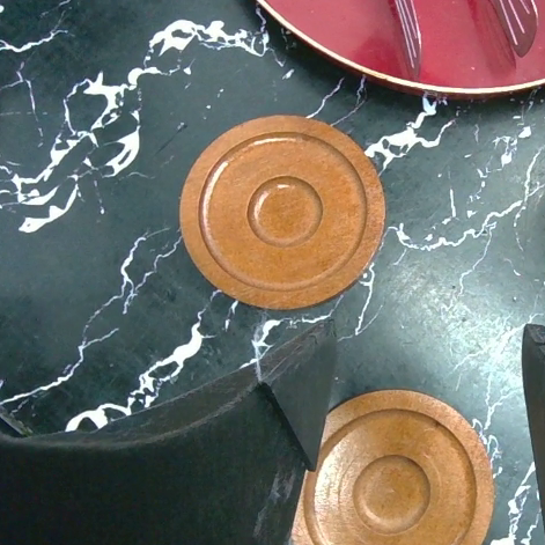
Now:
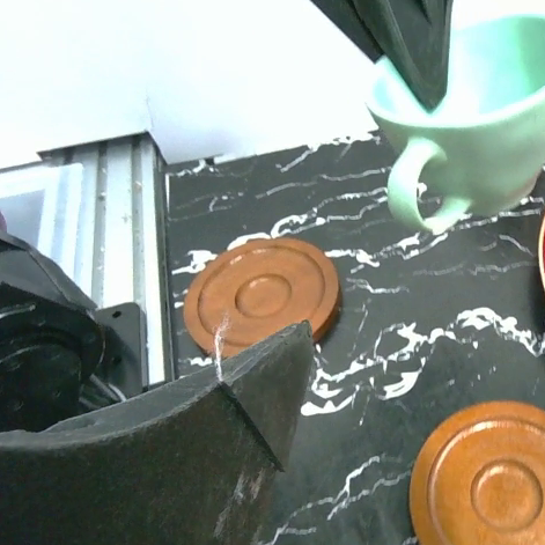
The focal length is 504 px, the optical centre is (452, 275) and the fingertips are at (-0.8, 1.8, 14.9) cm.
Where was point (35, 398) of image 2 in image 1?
out of view
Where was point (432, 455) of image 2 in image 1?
[194, 209]
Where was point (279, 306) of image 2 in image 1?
out of view
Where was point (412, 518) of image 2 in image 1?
[205, 275]
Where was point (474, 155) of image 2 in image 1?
out of view
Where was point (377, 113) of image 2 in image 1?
out of view
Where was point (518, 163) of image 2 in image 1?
out of view
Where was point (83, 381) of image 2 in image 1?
out of view
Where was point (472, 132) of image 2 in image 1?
out of view
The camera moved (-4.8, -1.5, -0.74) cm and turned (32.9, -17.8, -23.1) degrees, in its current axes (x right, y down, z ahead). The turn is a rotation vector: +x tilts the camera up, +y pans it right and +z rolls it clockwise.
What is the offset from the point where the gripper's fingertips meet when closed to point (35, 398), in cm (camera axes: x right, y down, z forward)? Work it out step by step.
In image 1: out of view, so can't triangulate
Depth by eye ≈ 21.7 cm
Right of the camera ≈ -18.2 cm
Down from the camera ≈ 5.4 cm
Offset = (right, down, depth) - fingertips = (-18.2, 5.4, 21.7) - (-0.8, 1.8, 14.9) = (-17.4, 3.6, 6.8) cm
Between the fingers? no
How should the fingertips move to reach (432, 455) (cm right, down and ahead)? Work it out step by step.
In image 1: (194, 209)
Lens distortion: small
Without the rotation = (194, 209) rotated by (-32.9, 17.8, 23.1) degrees = (348, 435)
Disparity in x = 348 - 432 = -84 px
Pixels from centre = 348 - 452 = -104 px
Depth = (focal length * move right - pixels from centre * move ahead) / disparity = (504 * (-4.8) - (-104) * (-0.74)) / (-84) = (-2419.2 - 76.96) / (-84) = -2496.16 / (-84) = 29.7 cm
Right of the camera = (x - centre x) * depth / focal length = (432 - 452) * 29.7 / 504 = -1.2 cm
Down from the camera = (y - centre y) * depth / focal length = (455 - 275) * 29.7 / 504 = 10.6 cm
Offset = (right, down, depth) - fingertips = (-1.2, 10.6, 29.7) - (-0.8, 1.8, 14.9) = (-0.4, 8.8, 14.8) cm
Between the fingers? no
